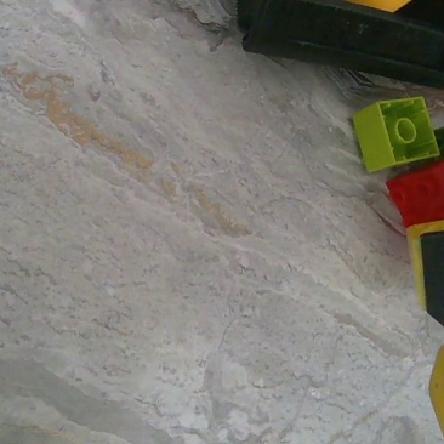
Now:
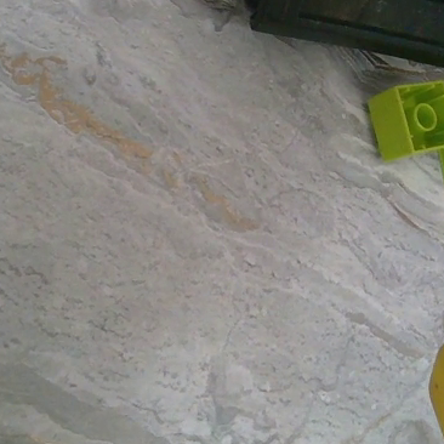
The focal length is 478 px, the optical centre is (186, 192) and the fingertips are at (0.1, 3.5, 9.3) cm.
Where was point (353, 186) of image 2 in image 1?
[340, 195]
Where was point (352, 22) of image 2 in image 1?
[337, 43]
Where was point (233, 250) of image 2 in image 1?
[228, 254]
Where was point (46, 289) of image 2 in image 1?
[54, 289]
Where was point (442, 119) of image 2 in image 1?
[421, 132]
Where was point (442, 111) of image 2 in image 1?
[421, 124]
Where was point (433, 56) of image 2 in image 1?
[413, 74]
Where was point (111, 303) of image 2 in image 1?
[114, 303]
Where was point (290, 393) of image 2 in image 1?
[282, 389]
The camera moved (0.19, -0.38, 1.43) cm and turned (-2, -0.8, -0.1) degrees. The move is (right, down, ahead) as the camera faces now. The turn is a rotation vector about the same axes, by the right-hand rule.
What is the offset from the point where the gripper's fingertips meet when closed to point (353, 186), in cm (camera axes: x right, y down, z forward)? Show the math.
Match in image 1: (340, 195)
Lens distortion: small
With the camera's turn undone = (340, 195) rotated by (2, 0.8, 0.1) degrees = (347, 179)
Disparity in y = 179 - 186 = -7 px, too small to triangulate
Estimated depth ≈ 22.4 cm
Right of the camera = (x - centre x) × depth / focal length = (353 - 186) × 22.4 / 478 = 7.8 cm
Down from the camera = (y - centre y) × depth / focal length = (186 - 192) × 22.4 / 478 = -0.3 cm
From the fingertips = (right, down, depth) - fingertips = (7.8, -0.3, 22.4) - (0.1, 3.5, 9.3) = (7.7, -3.8, 13.1) cm
Between the fingers? no
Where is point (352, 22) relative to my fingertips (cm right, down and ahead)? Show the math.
Match in image 1: (337, 43)
Lens distortion: small
With the camera's turn undone = (337, 43) rotated by (2, 0.8, 0.1) degrees = (346, 24)
Disparity in x = 346 - 352 = -6 px, too small to triangulate
Estimated depth ≈ 19.6 cm
Right of the camera = (x - centre x) × depth / focal length = (352 - 186) × 19.6 / 478 = 6.8 cm
Down from the camera = (y - centre y) × depth / focal length = (22 - 192) × 19.6 / 478 = -7.0 cm
From the fingertips = (right, down, depth) - fingertips = (6.8, -7.0, 19.6) - (0.1, 3.5, 9.3) = (6.7, -10.5, 10.3) cm
Between the fingers? no
